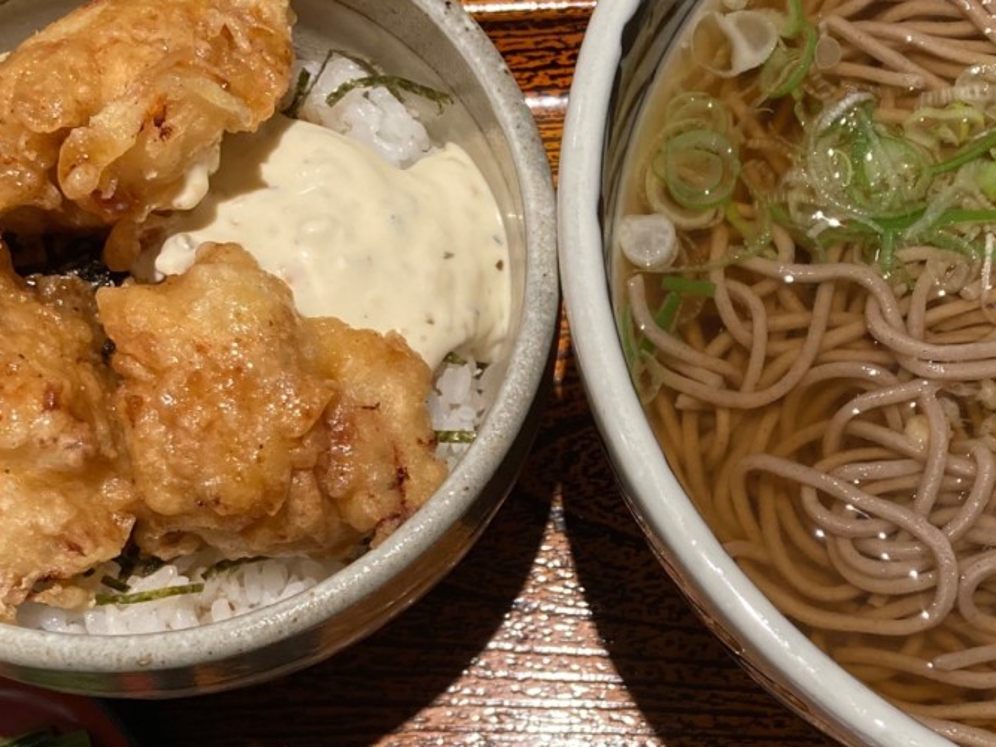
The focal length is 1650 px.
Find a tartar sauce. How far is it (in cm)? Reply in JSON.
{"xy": [357, 234], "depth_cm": 30.3}
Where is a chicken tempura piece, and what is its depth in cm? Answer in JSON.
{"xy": [106, 112], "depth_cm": 28.4}
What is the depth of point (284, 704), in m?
0.330
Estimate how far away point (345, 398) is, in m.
0.291
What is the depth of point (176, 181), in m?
0.296
